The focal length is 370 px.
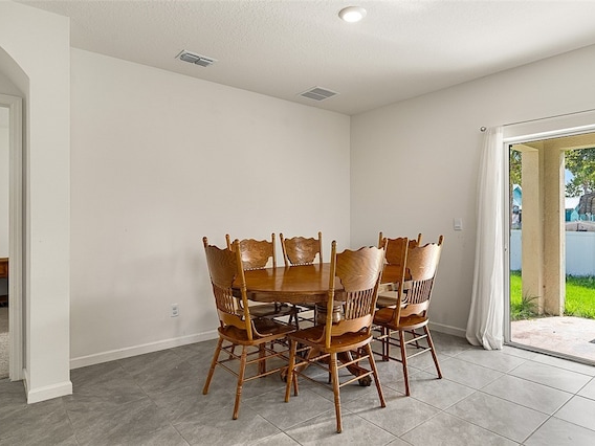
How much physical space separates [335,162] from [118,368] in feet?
11.5

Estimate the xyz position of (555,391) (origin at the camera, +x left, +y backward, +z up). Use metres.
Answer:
(-1.85, -2.61, -1.20)

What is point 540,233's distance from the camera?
356 centimetres

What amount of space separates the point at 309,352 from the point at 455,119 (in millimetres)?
2924

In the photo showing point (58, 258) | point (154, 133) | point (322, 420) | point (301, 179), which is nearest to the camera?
point (322, 420)

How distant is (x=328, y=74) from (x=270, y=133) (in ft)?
3.37

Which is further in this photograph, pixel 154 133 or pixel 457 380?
pixel 154 133

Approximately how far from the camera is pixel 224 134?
13.4ft

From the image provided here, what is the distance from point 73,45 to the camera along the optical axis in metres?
3.18

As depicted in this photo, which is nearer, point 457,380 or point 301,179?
point 457,380

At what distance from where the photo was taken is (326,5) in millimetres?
2552

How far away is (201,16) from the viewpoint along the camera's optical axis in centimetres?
271

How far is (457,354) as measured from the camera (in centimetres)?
339

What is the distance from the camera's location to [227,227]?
161 inches

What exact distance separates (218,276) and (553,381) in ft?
8.60

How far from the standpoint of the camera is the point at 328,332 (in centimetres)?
221

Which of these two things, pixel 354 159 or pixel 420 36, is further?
pixel 354 159

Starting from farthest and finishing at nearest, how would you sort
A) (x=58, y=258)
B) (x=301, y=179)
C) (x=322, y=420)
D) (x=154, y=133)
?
(x=301, y=179) → (x=154, y=133) → (x=58, y=258) → (x=322, y=420)

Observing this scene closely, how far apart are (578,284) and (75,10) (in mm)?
4603

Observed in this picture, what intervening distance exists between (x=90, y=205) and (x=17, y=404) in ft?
5.11

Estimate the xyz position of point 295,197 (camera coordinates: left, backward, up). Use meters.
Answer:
(0.02, -4.70, 0.32)

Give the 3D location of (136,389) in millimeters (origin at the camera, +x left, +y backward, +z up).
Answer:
(1161, -2722, -1209)

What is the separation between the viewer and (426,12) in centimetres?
261
